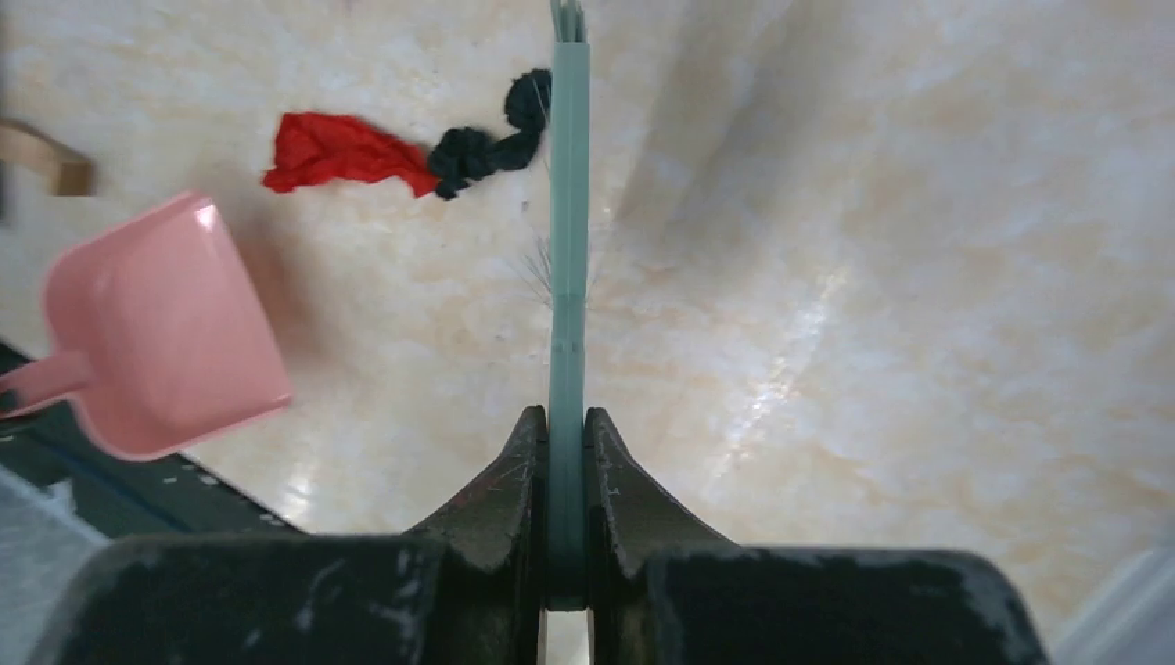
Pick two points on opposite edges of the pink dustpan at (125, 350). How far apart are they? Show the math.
Physical span ≈ 13.2 cm
Opposite edges: (83, 246), (168, 453)
Span in pixels = √((168 - 83)² + (453 - 246)²) = 224 px
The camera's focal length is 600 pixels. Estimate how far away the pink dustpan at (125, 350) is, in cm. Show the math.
Distance = focal length × physical span / span in pixels = 600 × 13.2 / 224 = 35.4 cm
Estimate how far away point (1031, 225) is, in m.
0.285
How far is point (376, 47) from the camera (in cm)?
34.9
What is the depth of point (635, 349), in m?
0.353
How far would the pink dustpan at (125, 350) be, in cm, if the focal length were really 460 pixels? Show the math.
Distance = focal length × physical span / span in pixels = 460 × 13.2 / 224 = 27.1 cm
